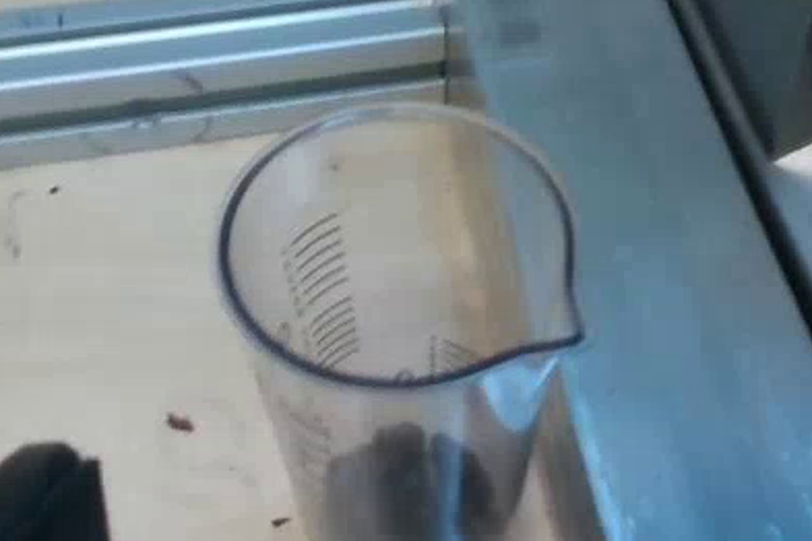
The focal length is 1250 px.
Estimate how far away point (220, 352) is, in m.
0.300
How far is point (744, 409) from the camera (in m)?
0.233
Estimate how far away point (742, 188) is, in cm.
26.5
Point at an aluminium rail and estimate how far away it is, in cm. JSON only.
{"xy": [87, 56], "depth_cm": 32.0}
